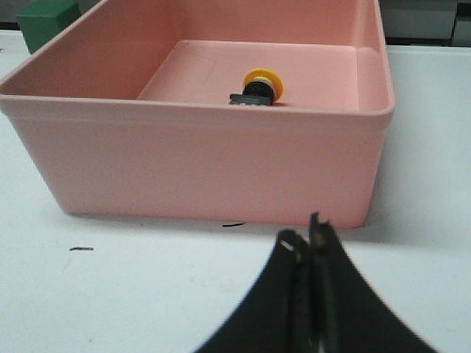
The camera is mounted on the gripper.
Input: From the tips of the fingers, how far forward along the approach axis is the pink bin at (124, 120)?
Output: 15.7 centimeters.
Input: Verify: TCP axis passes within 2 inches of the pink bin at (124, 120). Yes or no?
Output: No.
